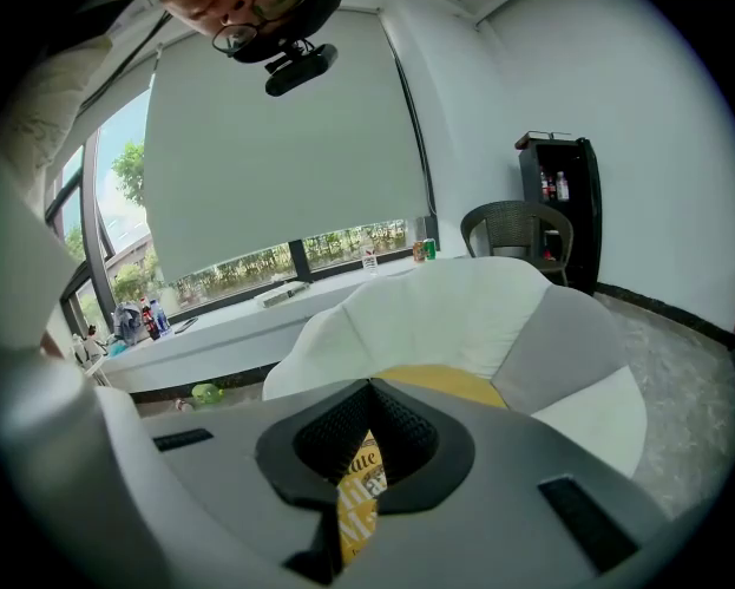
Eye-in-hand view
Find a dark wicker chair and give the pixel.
[512, 234]
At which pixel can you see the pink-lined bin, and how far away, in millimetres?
Not visible.
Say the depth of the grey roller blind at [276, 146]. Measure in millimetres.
710
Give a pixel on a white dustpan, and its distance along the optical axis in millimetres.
No white dustpan visible.
